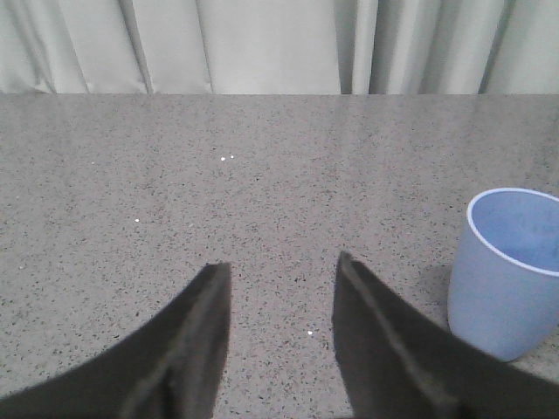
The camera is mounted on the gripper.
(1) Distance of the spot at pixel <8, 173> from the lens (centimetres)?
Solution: That's 47.2 cm.
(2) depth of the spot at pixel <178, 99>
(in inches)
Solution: Around 24.4 in.
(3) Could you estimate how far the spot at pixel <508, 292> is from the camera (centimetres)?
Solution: Around 24.4 cm.
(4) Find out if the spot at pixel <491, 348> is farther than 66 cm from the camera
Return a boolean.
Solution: False
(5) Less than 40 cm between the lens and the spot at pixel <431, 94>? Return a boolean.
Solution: False
